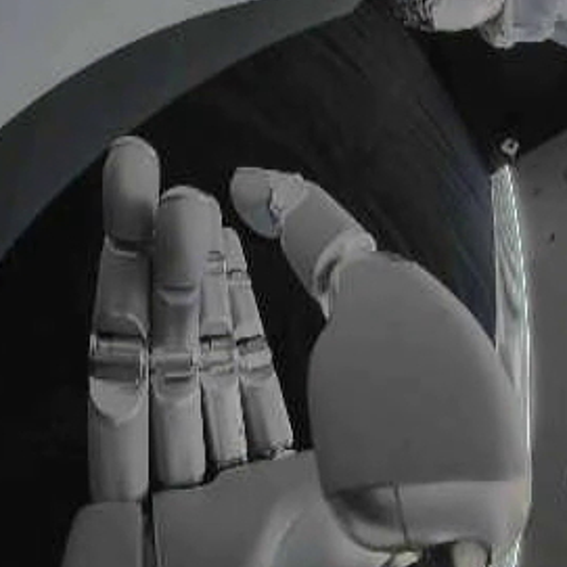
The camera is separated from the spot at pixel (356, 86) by 4.2 feet.
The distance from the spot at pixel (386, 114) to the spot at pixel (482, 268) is 4.0 feet.
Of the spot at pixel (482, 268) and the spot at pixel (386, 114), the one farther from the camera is the spot at pixel (482, 268).
